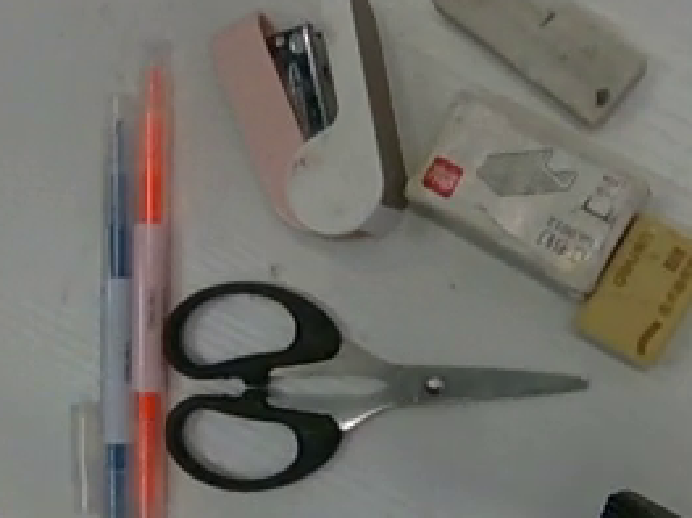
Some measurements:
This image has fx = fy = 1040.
Prompt: Should the operator aim the camera further right or left to frame the eraser in the middle?
Response: Right.

Prompt: If you convert top-origin pixel y to y-up coordinates using y' = height - y, which has the smaller y', the blue pen @ (x=109, y=385) or the stapler?
Response: The blue pen.

Prompt: Putting the eraser and the orange-red pen @ (x=151, y=227) in a lunchbox without changing their sideways order in the image, on which side does the orange-red pen @ (x=151, y=227) end up: left or right?
Response: Left.

Prompt: To give the stapler more sideways clearance from the blue pen @ (x=109, y=385), which way should the stapler be slid in the image, left or right?
Response: Right.

Prompt: Relative to the small box @ (x=564, y=227), is the camera's pointing error a leftward one?
Response: Yes.

Prompt: In this photo, which way should my eyes move to go from the blue pen @ (x=109, y=385) to the stapler, right or left?
Response: Right.

